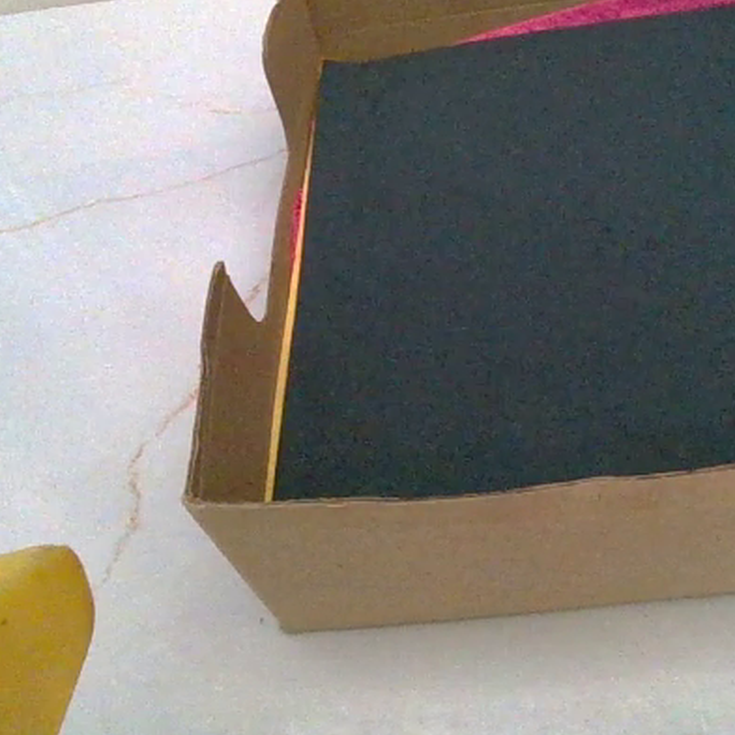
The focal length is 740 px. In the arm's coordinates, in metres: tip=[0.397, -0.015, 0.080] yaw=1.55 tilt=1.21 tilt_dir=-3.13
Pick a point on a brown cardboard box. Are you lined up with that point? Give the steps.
Brown cardboard box: at (333, 563)
Spot straight below the gripper: (486, 725)
Error right in the picture ≈ -0.023 m
Error up in the picture ≈ 0.018 m
Picture right, in the arm's axes = (cos(yaw), sin(yaw)) = (cos(1.55), sin(1.55)) = (0.021, 1.000)
Picture up, in the arm's axes = (-sin(yaw), cos(yaw)) = (-1.000, 0.021)
Move = error right × picture right + error up × picture up = -0.023 × (0.021, 1.000) + 0.018 × (-1.000, 0.021) = (-0.018, -0.023) m
Goal = tip + move = (0.397, -0.015) + (-0.018, -0.023) = (0.379, -0.038) m
Length of the move = √((-0.018)² + (-0.023)²) = 0.029 m
Lined up (within 0.02 m)? 0.029 ≥ 0.02, so no
